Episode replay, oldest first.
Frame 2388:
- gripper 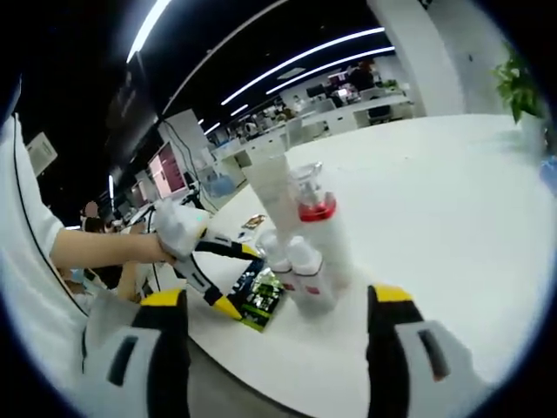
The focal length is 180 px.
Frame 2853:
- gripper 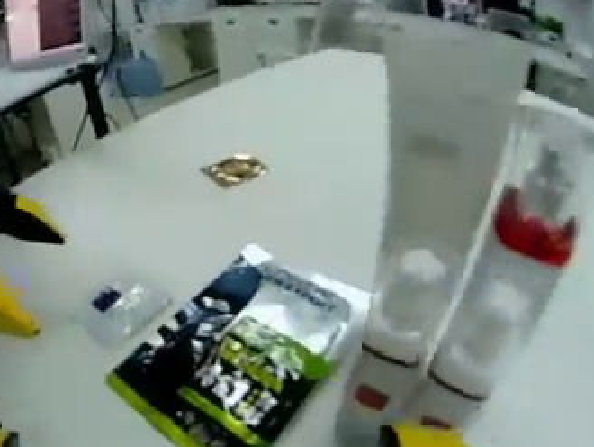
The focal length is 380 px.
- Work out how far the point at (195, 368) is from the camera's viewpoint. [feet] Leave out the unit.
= 0.7
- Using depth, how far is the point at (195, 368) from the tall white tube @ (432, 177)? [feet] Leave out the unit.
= 0.6
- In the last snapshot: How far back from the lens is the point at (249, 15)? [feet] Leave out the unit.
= 8.6
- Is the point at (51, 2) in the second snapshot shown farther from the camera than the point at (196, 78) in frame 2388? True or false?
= false
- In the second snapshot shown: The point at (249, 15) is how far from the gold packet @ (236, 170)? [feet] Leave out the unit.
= 8.8
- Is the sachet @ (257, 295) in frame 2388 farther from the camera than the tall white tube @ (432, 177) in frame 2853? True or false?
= true
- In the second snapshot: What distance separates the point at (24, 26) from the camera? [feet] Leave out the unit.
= 1.8
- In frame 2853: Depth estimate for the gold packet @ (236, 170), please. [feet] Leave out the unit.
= 1.4
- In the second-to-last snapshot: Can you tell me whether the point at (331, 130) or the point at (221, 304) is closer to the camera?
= point at (221, 304)
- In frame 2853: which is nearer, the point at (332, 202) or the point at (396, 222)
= point at (396, 222)
